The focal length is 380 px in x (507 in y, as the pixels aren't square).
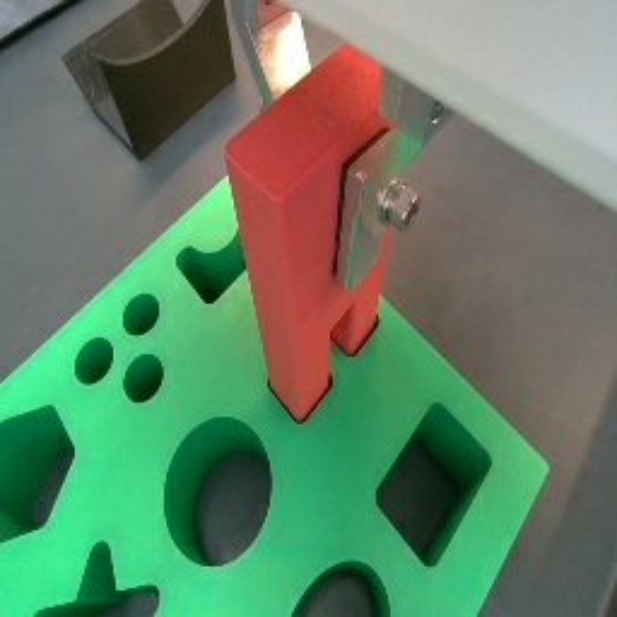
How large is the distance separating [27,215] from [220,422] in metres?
0.252

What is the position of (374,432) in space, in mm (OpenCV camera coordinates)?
(37, 46, 192)

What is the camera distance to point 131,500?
0.183 m

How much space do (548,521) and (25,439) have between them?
0.302 meters

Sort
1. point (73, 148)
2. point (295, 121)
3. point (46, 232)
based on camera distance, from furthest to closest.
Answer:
point (73, 148), point (46, 232), point (295, 121)

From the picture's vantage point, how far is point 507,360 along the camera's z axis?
0.833ft

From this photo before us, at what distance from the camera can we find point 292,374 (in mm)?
162

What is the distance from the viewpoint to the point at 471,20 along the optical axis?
0.063m

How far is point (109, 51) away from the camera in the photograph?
366 millimetres

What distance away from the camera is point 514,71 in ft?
0.201

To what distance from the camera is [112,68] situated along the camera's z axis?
0.943 feet

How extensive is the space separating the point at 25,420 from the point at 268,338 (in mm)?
149

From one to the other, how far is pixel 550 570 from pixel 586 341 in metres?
0.120

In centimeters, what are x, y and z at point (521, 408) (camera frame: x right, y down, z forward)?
(14.2, 4.7, 24.1)

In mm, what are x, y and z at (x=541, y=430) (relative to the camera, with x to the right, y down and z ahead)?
(151, 56, 235)

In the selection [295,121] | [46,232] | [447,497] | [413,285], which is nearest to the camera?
[295,121]

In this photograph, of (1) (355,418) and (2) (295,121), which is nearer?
(2) (295,121)

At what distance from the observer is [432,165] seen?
1.067 ft

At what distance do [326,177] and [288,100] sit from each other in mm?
22

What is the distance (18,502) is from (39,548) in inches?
2.47

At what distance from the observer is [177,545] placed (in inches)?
6.86

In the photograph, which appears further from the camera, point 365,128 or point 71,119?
point 71,119

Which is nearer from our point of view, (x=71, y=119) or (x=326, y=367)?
(x=326, y=367)
